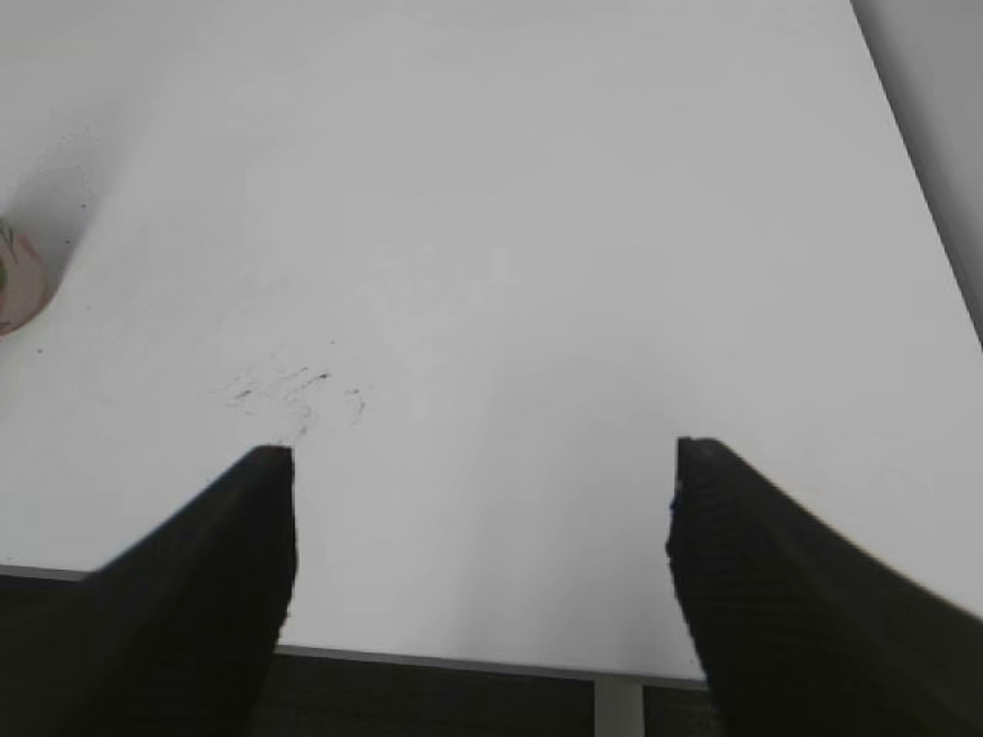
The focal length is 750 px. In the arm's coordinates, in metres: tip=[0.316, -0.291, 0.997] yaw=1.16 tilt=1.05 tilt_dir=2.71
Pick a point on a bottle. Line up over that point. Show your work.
Bottle: pixel (25, 292)
Going straight down, the gripper lands at: (457, 733)
Offset right in the image ≈ -0.242 m
Offset up in the image ≈ 0.223 m
Image right, in the arm's axes = (cos(yaw), sin(yaw)) = (cos(1.16), sin(1.16)) = (0.399, 0.917)
Image up, in the arm's axes = (-sin(yaw), cos(yaw)) = (-0.917, 0.399)
Move = offset right × image right + offset up × image up = -0.242 × (0.399, 0.917) + 0.223 × (-0.917, 0.399) = (-0.301, -0.133) m
New position = tip + move = (0.316, -0.291) + (-0.301, -0.133) = (0.015, -0.424) m
Distance to move = √((-0.301)² + (-0.133)²) = 0.329 m
Lined up before the move (within 0.02 m)? 0.329 ≥ 0.02, so no
